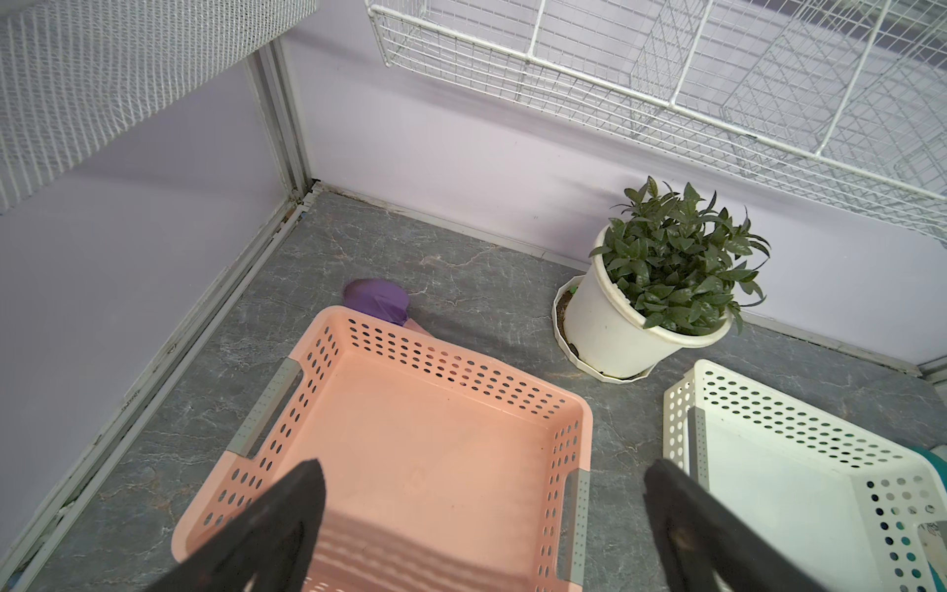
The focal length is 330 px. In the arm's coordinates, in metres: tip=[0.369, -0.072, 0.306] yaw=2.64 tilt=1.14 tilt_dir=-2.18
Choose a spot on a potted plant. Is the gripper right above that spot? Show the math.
Potted plant: at (652, 303)
Going straight down, the gripper lands at: (413, 539)
Offset right in the image ≈ 0.216 m
Offset up in the image ≈ 0.184 m
Image right, in the arm's axes = (cos(yaw), sin(yaw)) = (cos(2.64), sin(2.64)) = (-0.877, 0.481)
Image up, in the arm's axes = (-sin(yaw), cos(yaw)) = (-0.481, -0.877)
Move = offset right × image right + offset up × image up = 0.216 × (-0.877, 0.481) + 0.184 × (-0.481, -0.877) = (-0.278, -0.057) m
New position = tip + move = (0.369, -0.072) + (-0.278, -0.057) = (0.091, -0.129) m
Distance to move = √((-0.278)² + (-0.057)²) = 0.284 m
Lined up (within 0.02 m)? 0.284 ≥ 0.02, so no
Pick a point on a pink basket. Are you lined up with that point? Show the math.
Pink basket: at (449, 445)
Going straight down, the gripper lands at: (413, 539)
Offset right in the image ≈ 0.030 m
Offset up in the image ≈ 0.080 m
Image right, in the arm's axes = (cos(yaw), sin(yaw)) = (cos(2.64), sin(2.64)) = (-0.877, 0.481)
Image up, in the arm's axes = (-sin(yaw), cos(yaw)) = (-0.481, -0.877)
Move = offset right × image right + offset up × image up = 0.030 × (-0.877, 0.481) + 0.080 × (-0.481, -0.877) = (-0.065, -0.056) m
New position = tip + move = (0.369, -0.072) + (-0.065, -0.056) = (0.304, -0.128) m
Distance to move = √((-0.065)² + (-0.056)²) = 0.086 m
Lined up (within 0.02 m)? 0.086 ≥ 0.02, so no
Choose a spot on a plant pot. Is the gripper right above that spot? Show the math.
Plant pot: at (619, 348)
Going straight down, the gripper lands at: (413, 539)
Offset right in the image ≈ 0.219 m
Offset up in the image ≈ 0.173 m
Image right, in the arm's axes = (cos(yaw), sin(yaw)) = (cos(2.64), sin(2.64)) = (-0.877, 0.481)
Image up, in the arm's axes = (-sin(yaw), cos(yaw)) = (-0.481, -0.877)
Move = offset right × image right + offset up × image up = 0.219 × (-0.877, 0.481) + 0.173 × (-0.481, -0.877) = (-0.275, -0.046) m
New position = tip + move = (0.369, -0.072) + (-0.275, -0.046) = (0.094, -0.118) m
Distance to move = √((-0.275)² + (-0.046)²) = 0.279 m
Lined up (within 0.02 m)? 0.279 ≥ 0.02, so no
